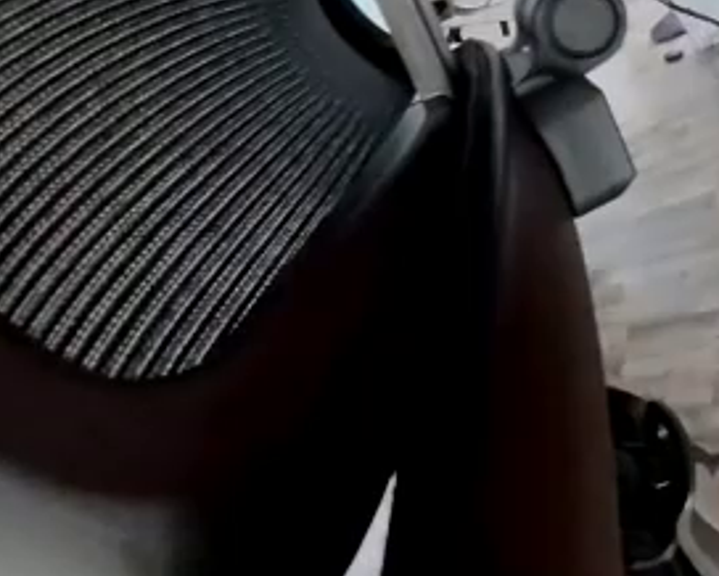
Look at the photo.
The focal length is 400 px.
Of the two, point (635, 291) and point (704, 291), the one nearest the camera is point (704, 291).
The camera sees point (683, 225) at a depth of 108.4 cm.
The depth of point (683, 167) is 121.7 cm.
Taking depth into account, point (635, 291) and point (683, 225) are 28.5 cm apart.
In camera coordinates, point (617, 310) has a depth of 115.8 cm.
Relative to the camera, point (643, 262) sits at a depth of 116.2 cm.
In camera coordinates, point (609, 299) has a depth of 121.9 cm.
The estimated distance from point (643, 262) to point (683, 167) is 44.2 cm.
